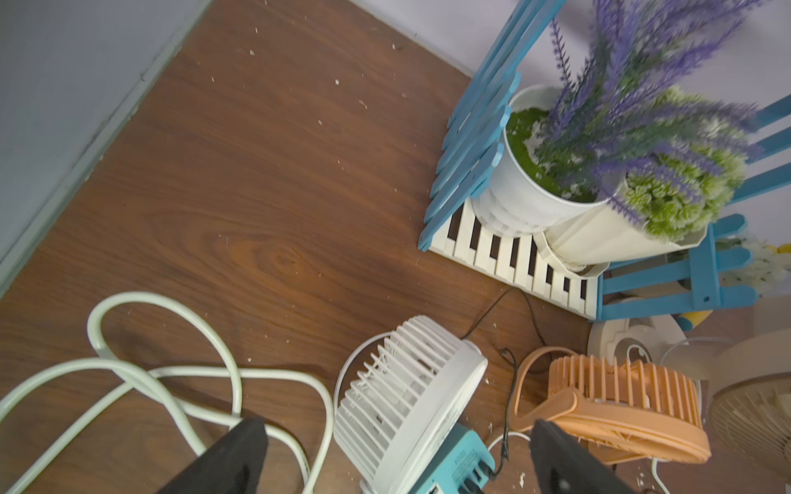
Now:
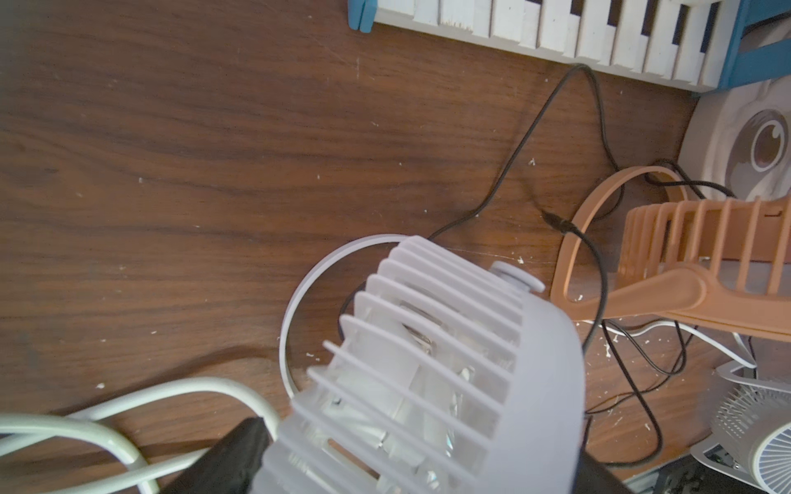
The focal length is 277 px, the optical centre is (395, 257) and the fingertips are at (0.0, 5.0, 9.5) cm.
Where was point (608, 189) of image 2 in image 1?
[539, 352]
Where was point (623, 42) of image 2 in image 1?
[536, 283]
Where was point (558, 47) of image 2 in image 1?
[505, 277]
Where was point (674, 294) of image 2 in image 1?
[563, 403]
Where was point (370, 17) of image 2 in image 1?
[427, 247]
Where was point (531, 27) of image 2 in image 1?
[492, 267]
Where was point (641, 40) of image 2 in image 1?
[546, 285]
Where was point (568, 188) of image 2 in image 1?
[516, 346]
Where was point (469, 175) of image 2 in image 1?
[459, 320]
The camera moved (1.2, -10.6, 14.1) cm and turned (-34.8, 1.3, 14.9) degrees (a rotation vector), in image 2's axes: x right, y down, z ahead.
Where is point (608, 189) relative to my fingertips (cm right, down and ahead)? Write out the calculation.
In image 1: (539, 352)
Lens distortion: small
Corrected for the turn = (539, 352) rotated by (34.8, -1.3, -14.9) degrees = (531, 139)
Parallax in x = 531 − 608 = -77 px
Pixels from centre = 531 − 395 = 136 px
Depth = (focal length × move right − pixels from centre × move ahead) / parallax = (277 × 1.2 − 136 × 14.1) / (-77) = (332.4 − 1917.6) / (-77) = -1585.2 / (-77) = 20.6 cm
Right of the camera ≈ 15.9 cm
Down from the camera ≈ -4.8 cm
From the fingertips = (right, down, depth) − fingertips = (15.9, -4.8, 20.6) − (0.0, 5.0, 9.5) = (15.9, -9.8, 11.1) cm
Between the fingers? no
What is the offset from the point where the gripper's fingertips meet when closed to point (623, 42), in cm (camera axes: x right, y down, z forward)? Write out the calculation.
In image 1: (536, 283)
Lens distortion: small
Corrected for the turn = (536, 283) rotated by (34.8, -1.3, -14.9) degrees = (531, 56)
Parallax in x = 531 − 623 = -92 px
Pixels from centre = 531 − 395 = 136 px
Depth = (focal length × move right − pixels from centre × move ahead) / parallax = (277 × 1.2 − 136 × 14.1) / (-92) = (332.4 − 1917.6) / (-92) = -1585.2 / (-92) = 17.2 cm
Right of the camera ≈ 14.2 cm
Down from the camera ≈ -12.6 cm
From the fingertips = (right, down, depth) − fingertips = (14.2, -12.6, 17.2) − (0.0, 5.0, 9.5) = (14.2, -17.6, 7.7) cm
Between the fingers? no
